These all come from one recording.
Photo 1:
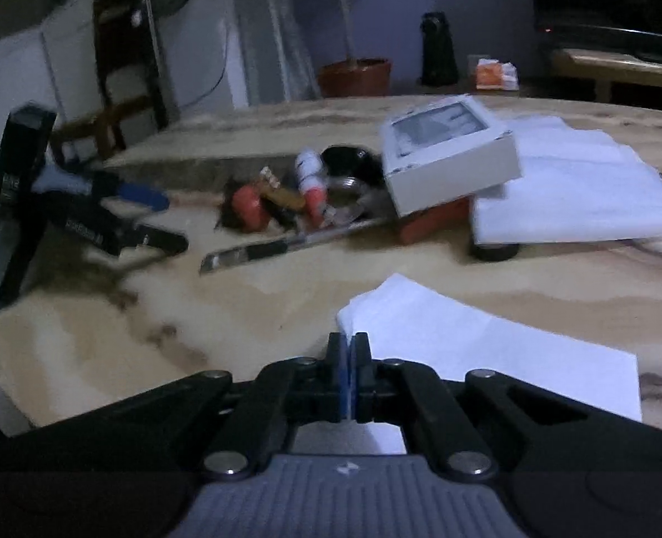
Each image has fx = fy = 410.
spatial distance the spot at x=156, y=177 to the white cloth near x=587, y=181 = 20.1 inches
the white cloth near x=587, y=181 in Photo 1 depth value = 11.3 inches
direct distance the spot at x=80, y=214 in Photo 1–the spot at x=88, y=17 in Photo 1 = 84.0 inches
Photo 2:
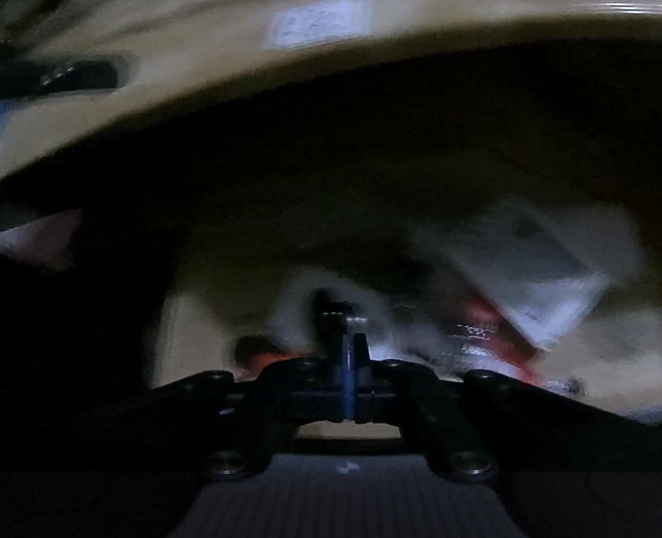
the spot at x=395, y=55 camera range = 5.9 inches
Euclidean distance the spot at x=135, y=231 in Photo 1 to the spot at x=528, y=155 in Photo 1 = 14.6 inches
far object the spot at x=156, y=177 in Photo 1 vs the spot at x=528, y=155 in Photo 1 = the spot at x=156, y=177 in Photo 1
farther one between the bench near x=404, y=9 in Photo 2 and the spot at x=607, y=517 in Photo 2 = the bench near x=404, y=9 in Photo 2
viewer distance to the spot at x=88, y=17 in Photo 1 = 62.9 inches
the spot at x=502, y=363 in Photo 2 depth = 11.2 inches
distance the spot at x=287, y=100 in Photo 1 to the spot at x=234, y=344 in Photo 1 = 49.9 inches
